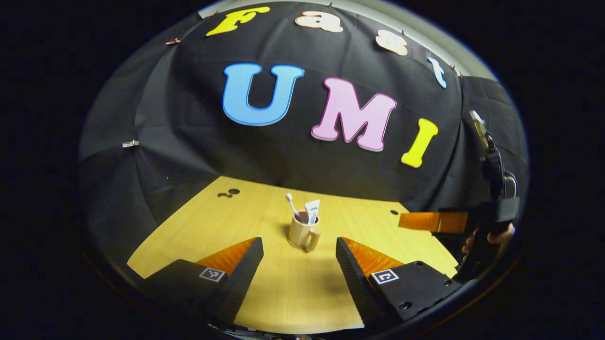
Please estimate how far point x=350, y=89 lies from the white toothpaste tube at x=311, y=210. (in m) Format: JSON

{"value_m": 0.564}

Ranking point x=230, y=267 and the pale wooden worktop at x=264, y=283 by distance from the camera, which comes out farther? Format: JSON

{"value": "pale wooden worktop at x=264, y=283"}

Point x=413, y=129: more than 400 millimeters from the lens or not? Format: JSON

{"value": true}

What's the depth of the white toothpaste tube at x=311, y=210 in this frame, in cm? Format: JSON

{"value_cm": 36.4}

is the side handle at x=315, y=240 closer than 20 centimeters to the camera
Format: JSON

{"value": false}

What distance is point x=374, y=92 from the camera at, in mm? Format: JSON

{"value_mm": 530}

